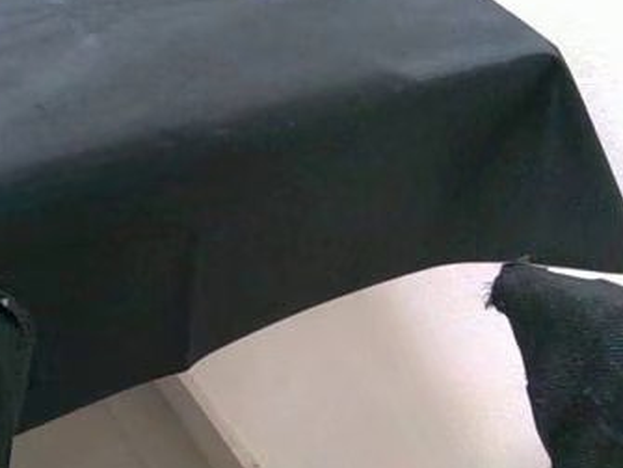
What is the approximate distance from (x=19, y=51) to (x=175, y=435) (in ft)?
2.26

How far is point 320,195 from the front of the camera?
32.7 centimetres

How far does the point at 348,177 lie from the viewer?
332 mm

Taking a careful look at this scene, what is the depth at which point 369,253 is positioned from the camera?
0.37 m

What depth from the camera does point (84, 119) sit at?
0.26m

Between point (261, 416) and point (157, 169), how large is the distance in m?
0.57

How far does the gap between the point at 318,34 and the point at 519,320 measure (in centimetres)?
26.0

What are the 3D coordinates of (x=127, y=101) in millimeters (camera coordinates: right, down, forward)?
(-69, -50, 277)

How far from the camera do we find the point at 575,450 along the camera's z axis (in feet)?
0.30

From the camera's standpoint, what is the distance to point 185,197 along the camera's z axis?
0.923 feet

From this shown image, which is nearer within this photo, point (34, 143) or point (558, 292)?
point (558, 292)

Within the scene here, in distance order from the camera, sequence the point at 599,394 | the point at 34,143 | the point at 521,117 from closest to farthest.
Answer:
1. the point at 599,394
2. the point at 34,143
3. the point at 521,117

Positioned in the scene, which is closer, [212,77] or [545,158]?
[212,77]

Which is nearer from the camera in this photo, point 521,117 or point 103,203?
point 103,203

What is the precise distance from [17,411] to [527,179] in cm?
35.3

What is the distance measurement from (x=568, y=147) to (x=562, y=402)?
12.67 inches

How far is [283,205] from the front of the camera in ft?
1.04

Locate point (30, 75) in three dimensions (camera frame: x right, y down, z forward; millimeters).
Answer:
(-106, -60, 274)

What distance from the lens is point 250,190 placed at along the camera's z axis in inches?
11.80

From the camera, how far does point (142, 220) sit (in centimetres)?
27.3

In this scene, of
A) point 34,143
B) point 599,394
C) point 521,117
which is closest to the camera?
point 599,394

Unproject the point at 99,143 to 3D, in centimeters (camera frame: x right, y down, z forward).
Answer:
(-7.4, -3.1, 25.8)
